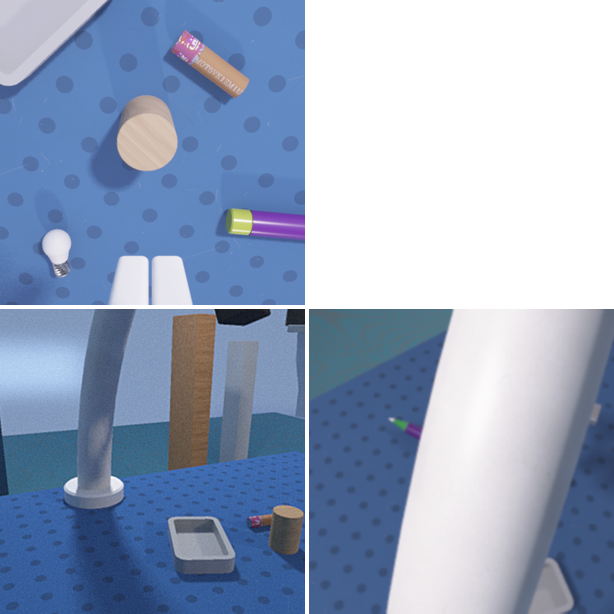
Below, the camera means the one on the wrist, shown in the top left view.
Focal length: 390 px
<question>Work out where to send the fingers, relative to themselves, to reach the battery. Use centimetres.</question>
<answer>right: 3.5 cm, up: 3.6 cm and forward: 14.4 cm</answer>
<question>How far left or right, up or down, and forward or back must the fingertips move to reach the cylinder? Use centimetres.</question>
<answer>left: 0.2 cm, up: 0.4 cm and forward: 11.0 cm</answer>
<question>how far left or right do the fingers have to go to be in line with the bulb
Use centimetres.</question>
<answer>left: 6.2 cm</answer>
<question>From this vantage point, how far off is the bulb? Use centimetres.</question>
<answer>26.9 cm</answer>
